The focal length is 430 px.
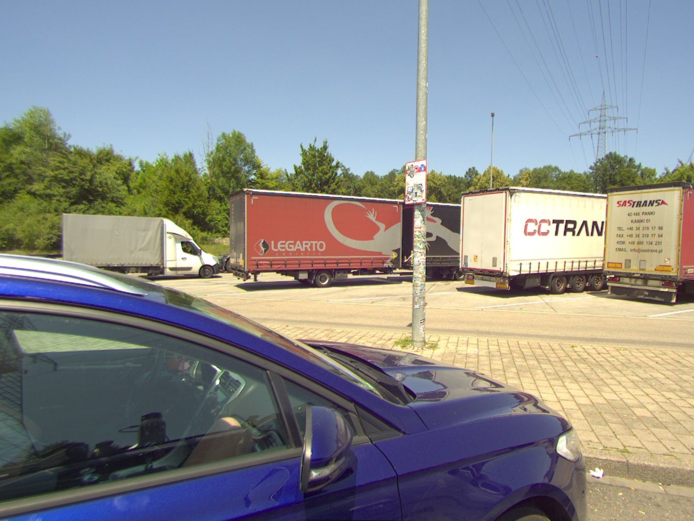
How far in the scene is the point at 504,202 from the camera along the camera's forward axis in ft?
51.1

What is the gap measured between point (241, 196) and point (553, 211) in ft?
41.2

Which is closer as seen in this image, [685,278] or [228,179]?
[685,278]

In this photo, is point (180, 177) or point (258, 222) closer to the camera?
point (258, 222)

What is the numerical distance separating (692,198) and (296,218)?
1464 centimetres

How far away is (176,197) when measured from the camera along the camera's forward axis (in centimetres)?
3734

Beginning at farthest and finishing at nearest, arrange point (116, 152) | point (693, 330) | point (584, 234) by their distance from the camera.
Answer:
1. point (116, 152)
2. point (584, 234)
3. point (693, 330)

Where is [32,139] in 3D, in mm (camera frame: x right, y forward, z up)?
(-29196, 40896, 10817)

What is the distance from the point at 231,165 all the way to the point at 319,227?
970 inches

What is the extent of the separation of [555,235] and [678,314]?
575 centimetres

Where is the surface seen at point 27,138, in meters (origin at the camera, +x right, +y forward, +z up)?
(-29.08, 40.21, 10.69)

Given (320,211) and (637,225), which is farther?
(320,211)

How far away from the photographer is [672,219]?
13.6m

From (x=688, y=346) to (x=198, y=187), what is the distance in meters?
36.8

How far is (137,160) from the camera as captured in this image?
148ft

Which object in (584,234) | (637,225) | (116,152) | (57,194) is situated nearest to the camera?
(637,225)

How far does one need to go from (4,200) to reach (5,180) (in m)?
1.96

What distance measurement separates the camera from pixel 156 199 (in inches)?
1551

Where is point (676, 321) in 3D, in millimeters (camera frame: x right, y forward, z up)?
(8248, 10367, -1449)

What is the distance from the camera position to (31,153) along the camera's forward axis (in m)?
42.1

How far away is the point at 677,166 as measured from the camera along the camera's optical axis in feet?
132

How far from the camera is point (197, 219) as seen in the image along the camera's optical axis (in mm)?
38433

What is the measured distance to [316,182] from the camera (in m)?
44.9
